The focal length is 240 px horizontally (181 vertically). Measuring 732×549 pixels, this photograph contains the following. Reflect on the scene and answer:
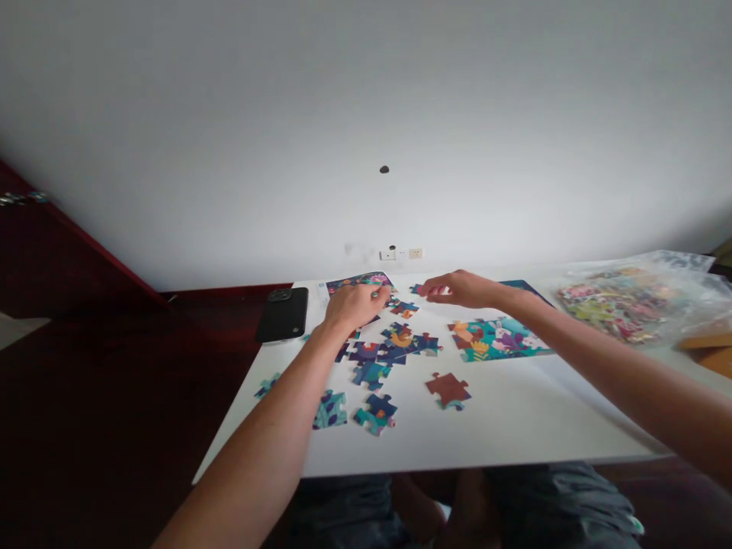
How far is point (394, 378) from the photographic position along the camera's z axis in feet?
1.154

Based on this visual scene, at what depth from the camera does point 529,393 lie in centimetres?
30.5

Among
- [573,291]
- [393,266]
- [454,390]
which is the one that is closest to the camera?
[454,390]

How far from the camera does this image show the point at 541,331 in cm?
28.5

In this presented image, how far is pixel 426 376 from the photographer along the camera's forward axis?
347 mm

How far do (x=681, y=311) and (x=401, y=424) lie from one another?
0.475 meters

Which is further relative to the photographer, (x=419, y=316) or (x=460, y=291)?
(x=419, y=316)

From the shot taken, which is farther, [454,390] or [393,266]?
[393,266]

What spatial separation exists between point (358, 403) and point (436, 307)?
0.260m

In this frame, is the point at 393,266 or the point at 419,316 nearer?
the point at 419,316

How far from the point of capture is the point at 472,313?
0.449 meters

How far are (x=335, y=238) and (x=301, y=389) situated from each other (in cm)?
125.2

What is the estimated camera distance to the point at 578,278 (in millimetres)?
484

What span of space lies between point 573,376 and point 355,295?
35.6 centimetres

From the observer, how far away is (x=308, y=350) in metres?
0.337

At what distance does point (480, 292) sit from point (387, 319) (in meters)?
0.196

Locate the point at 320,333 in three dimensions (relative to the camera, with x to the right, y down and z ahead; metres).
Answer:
(-0.065, 0.115, 0.356)

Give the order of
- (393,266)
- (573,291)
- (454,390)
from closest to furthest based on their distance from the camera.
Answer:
(454,390) → (573,291) → (393,266)

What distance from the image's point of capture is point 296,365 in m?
0.325

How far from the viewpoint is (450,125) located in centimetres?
100.2

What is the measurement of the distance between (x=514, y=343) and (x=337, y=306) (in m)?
0.307

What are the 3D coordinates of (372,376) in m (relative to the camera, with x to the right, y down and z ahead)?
(0.012, 0.205, 0.360)

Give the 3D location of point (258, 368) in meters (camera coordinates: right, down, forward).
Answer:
(-0.173, 0.204, 0.404)
